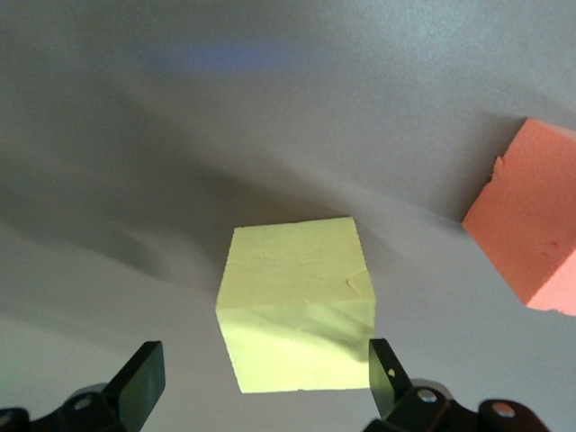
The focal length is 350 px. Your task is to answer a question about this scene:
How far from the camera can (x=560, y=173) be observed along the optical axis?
122 millimetres

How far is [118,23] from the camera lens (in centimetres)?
13.1

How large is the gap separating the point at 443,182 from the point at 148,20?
0.144 meters

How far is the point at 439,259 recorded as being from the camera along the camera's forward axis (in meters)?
0.191

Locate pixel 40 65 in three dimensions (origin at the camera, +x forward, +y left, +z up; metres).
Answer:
(0.139, 0.101, 0.062)

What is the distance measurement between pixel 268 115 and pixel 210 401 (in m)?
0.230

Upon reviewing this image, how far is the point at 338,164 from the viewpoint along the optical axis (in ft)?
0.530

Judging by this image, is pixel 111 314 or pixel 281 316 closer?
pixel 281 316

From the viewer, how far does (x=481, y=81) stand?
0.462ft

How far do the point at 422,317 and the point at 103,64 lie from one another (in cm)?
21.5

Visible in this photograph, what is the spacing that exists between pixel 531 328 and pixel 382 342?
5.62 inches

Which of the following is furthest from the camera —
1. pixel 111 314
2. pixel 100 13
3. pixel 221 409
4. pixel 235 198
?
pixel 221 409

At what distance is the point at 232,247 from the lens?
6.53 inches

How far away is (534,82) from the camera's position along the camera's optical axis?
0.462 ft

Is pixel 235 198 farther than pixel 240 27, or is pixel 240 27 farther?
pixel 235 198

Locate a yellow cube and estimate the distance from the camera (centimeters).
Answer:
(299, 317), 13.3 centimeters

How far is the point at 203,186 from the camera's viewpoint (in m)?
0.169

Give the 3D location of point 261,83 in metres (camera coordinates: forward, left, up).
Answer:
(0.143, 0.012, 0.055)
